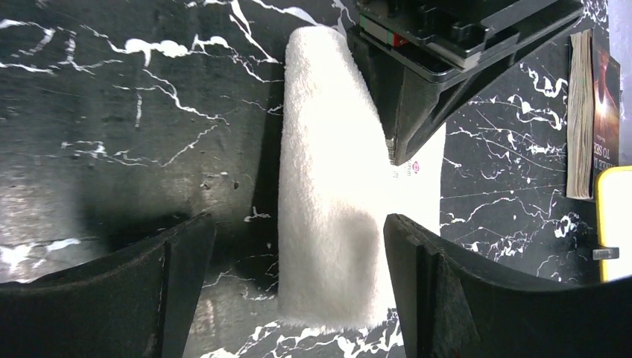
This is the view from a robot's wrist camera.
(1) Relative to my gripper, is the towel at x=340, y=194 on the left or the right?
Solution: Right
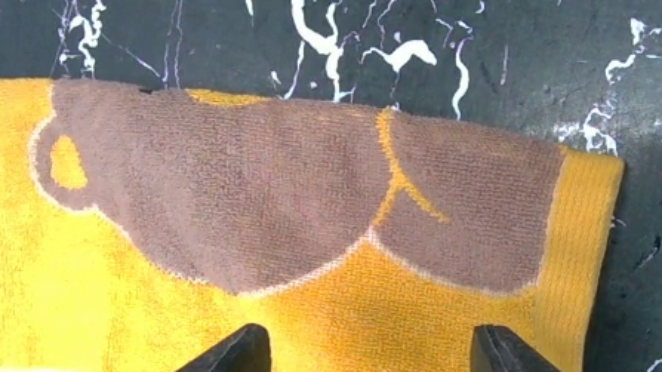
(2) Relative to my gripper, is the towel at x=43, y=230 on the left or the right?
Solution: Left
